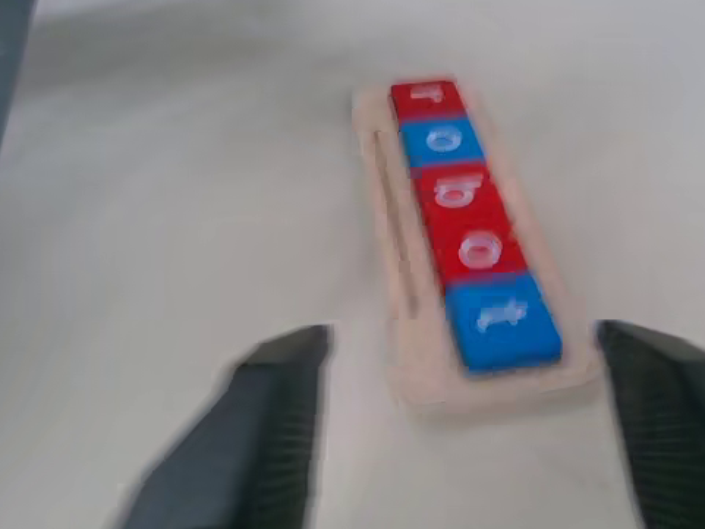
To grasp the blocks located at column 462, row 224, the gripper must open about 30 millimeters.
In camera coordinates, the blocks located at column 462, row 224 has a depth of 204 millimeters.
